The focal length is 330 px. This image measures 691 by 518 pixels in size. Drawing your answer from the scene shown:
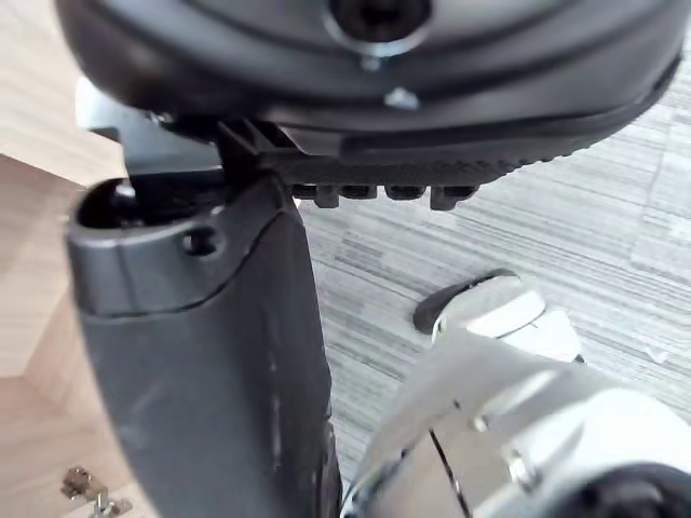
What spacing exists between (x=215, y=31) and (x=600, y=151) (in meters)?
0.692

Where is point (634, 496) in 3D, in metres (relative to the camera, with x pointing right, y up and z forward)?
(0.092, -0.076, 0.103)

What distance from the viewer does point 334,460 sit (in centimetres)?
9.5

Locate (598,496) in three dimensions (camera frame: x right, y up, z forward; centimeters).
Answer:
(8.1, -7.7, 10.5)

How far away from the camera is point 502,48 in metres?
0.041

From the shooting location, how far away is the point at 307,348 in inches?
2.79

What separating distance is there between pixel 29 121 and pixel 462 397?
0.330 metres

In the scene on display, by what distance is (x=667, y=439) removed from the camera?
123mm

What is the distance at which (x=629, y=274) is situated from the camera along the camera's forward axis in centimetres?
50.3

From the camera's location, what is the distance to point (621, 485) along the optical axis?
107mm

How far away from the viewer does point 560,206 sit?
1.797ft

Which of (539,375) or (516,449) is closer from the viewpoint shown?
(516,449)

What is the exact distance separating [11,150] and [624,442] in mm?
380

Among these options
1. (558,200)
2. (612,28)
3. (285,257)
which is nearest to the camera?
(612,28)

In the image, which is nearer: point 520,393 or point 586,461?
point 586,461

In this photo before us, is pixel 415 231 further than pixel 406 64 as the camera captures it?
Yes

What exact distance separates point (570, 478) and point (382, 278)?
49.4 centimetres

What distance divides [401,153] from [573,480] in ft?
0.405

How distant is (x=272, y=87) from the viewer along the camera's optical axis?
45 millimetres

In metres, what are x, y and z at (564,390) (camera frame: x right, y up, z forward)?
(0.087, -0.052, 0.134)

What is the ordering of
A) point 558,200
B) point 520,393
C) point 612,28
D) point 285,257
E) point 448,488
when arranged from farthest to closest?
point 558,200 > point 520,393 > point 448,488 > point 285,257 > point 612,28

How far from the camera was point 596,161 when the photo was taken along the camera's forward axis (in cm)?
54.9

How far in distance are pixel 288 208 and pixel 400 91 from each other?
3.1 centimetres
